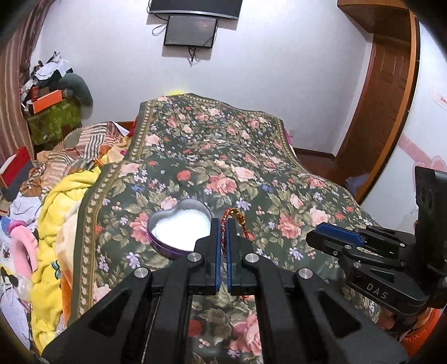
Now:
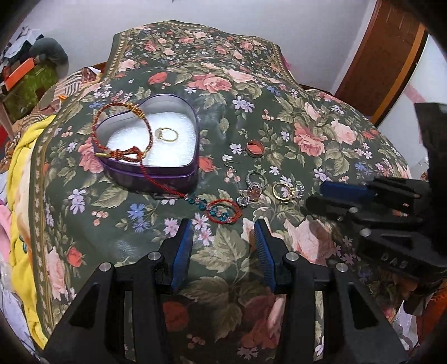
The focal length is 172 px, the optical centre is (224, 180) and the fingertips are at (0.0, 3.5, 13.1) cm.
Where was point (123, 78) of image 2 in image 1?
[156, 167]
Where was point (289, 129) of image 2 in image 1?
[275, 219]
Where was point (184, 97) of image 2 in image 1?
[203, 197]
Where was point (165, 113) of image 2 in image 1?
[191, 210]
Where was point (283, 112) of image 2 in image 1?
[272, 206]
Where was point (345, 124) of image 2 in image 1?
[321, 209]
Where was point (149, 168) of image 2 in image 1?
[182, 251]
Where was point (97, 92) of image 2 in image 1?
[136, 175]
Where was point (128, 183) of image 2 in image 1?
[169, 255]
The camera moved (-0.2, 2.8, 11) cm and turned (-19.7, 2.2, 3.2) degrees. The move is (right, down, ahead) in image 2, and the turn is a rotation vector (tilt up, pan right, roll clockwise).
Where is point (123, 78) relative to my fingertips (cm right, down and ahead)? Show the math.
In image 1: (156, 167)
Lens distortion: too large to triangulate
Depth by eye ≈ 20.6 cm
Right of the camera ≈ -16.2 cm
Down from the camera ≈ -16.3 cm
From the fingertips = (right, down, depth) − fingertips = (-16.2, -16.3, 20.6) − (0.0, 3.5, 13.1) = (-16.2, -19.8, 7.5) cm
Between the fingers? no
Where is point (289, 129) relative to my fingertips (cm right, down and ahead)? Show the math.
In image 1: (275, 219)
Lens distortion: too large to triangulate
Depth by eye ≈ 21.6 cm
Right of the camera ≈ 8.9 cm
Down from the camera ≈ -7.0 cm
From the fingertips = (right, down, depth) − fingertips = (8.9, -7.0, 21.6) − (0.0, 3.5, 13.1) = (8.9, -10.5, 8.5) cm
Between the fingers? no
